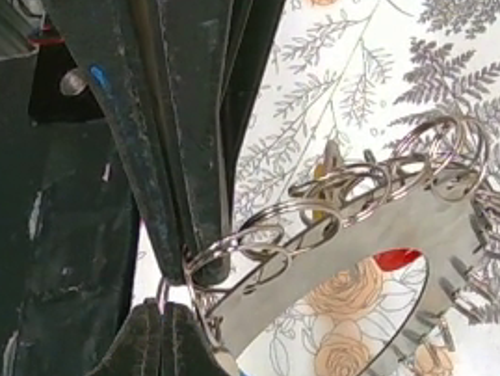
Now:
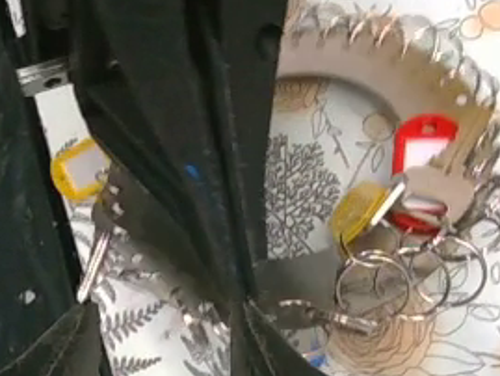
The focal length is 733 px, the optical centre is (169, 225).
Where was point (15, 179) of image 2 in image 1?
[94, 323]
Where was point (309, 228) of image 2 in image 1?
out of view
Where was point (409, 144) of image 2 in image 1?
out of view
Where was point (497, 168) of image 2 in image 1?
out of view
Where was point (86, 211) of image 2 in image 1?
out of view
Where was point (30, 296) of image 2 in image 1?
out of view
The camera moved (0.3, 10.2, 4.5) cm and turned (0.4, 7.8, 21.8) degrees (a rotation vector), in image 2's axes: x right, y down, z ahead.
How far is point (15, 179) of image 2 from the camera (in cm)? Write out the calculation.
In image 1: (94, 323)
Lens distortion: small
With the camera's turn undone = (94, 323) rotated by (-0.4, -7.8, -21.8) degrees = (38, 370)
Shift in y = 370 - 179 = 191 px
Pixels from centre = 370 - 225 = 145 px
Depth = (focal length * move down - pixels from centre * move ahead) / shift = (733 * 10.2 - 145 * 4.5) / 191 = (7476.6 - 652.5) / 191 = 6824.1 / 191 = 35.7 cm
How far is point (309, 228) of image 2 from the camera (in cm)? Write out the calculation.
In image 1: out of view, so can't triangulate
Depth ~ 29.1 cm
